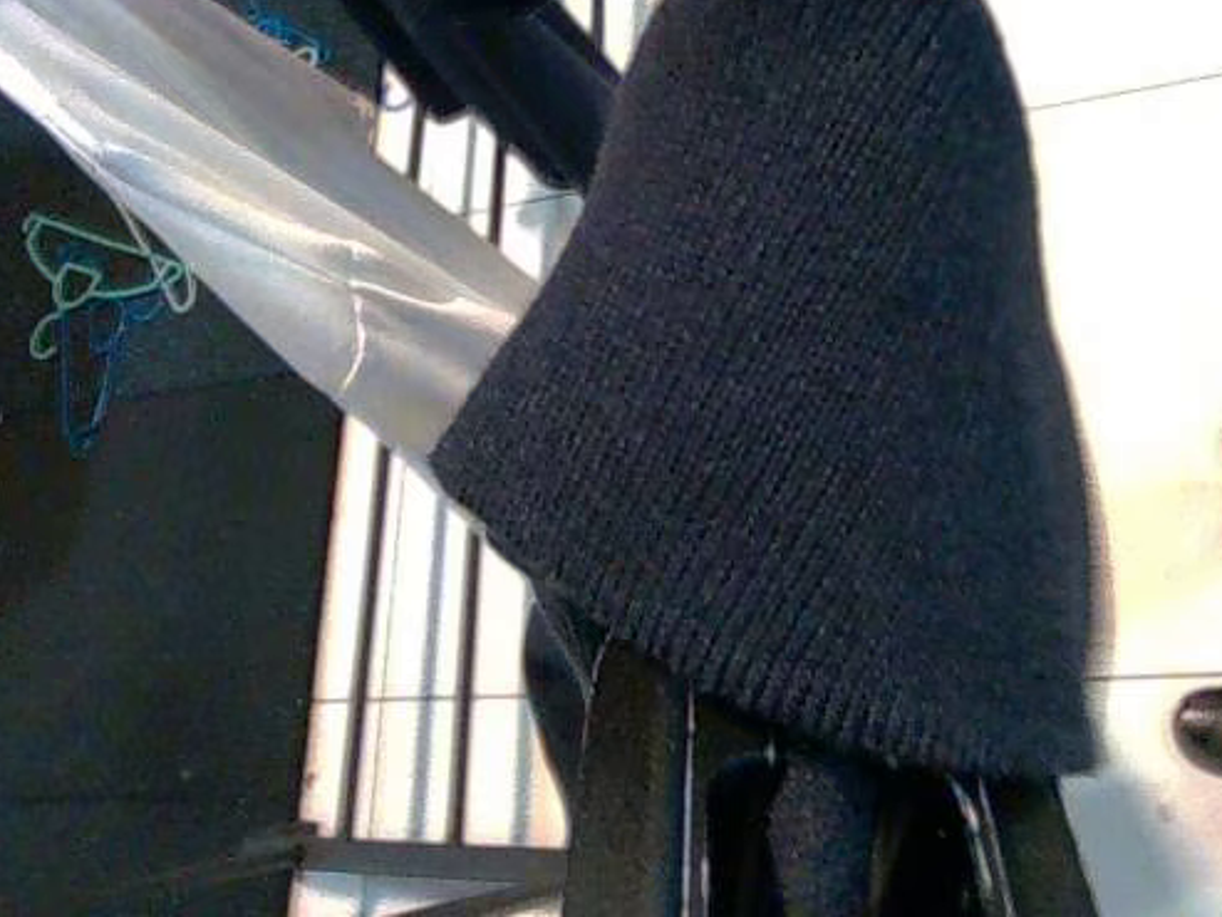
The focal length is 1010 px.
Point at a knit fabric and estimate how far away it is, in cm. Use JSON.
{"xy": [767, 432], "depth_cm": 6.7}
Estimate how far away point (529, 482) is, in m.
0.073
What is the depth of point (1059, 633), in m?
0.074
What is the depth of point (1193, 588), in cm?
73.2
